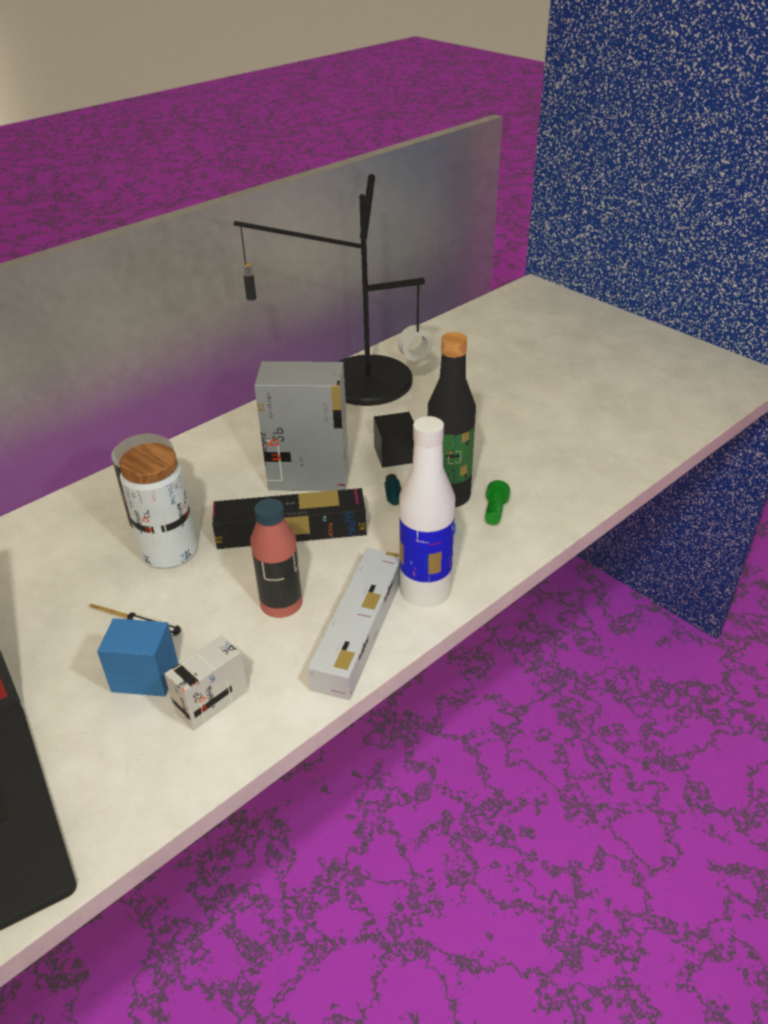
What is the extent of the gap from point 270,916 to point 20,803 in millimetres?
663

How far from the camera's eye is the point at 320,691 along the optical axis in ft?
2.911

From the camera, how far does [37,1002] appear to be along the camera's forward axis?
123.0 centimetres

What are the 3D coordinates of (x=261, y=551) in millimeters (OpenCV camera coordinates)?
(-130, 42, 912)

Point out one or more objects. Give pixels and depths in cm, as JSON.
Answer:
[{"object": "box", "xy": [300, 514], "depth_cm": 105.0}, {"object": "battery", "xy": [249, 281], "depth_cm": 117.5}]

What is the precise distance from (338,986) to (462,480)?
0.759 m

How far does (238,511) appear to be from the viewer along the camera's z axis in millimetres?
1056

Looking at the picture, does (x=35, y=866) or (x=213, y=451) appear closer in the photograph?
(x=35, y=866)

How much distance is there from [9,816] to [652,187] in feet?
4.202

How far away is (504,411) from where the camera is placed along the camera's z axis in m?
1.296

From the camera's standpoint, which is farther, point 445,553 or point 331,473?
point 331,473

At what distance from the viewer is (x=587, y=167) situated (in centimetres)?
147.2

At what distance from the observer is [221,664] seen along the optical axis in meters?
0.841

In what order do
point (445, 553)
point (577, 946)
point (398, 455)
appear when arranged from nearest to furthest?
point (445, 553)
point (398, 455)
point (577, 946)

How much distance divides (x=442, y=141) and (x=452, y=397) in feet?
2.317

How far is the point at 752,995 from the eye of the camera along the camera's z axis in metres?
1.221

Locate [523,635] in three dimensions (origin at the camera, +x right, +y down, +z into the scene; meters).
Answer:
(0.286, 0.253, 1.755)

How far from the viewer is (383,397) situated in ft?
4.293
